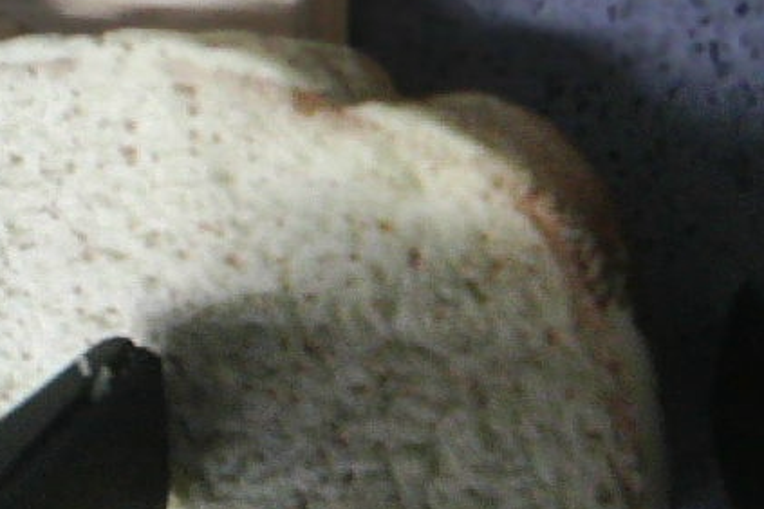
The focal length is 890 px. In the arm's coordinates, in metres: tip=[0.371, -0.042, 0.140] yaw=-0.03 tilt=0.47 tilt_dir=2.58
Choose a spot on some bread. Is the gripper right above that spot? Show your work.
Bread: at (371, 280)
Spot straight below the gripper: (437, 396)
Error right in the image ≈ -0.007 m
Error up in the image ≈ 0.016 m
Image right, in the arm's axes = (cos(yaw), sin(yaw)) = (cos(-0.03), sin(-0.03)) = (1.000, -0.030)
Image up, in the arm's axes = (-sin(yaw), cos(yaw)) = (0.030, 1.000)
Move = error right × image right + error up × image up = -0.007 × (1.000, -0.030) + 0.016 × (0.030, 1.000) = (-0.007, 0.016) m
Goal = tip + move = (0.371, -0.042) + (-0.007, 0.016) = (0.364, -0.026) m
Distance to move = √((-0.007)² + 0.016²) = 0.017 m
Lined up (within 0.02 m)? 0.017 < 0.02, so yes
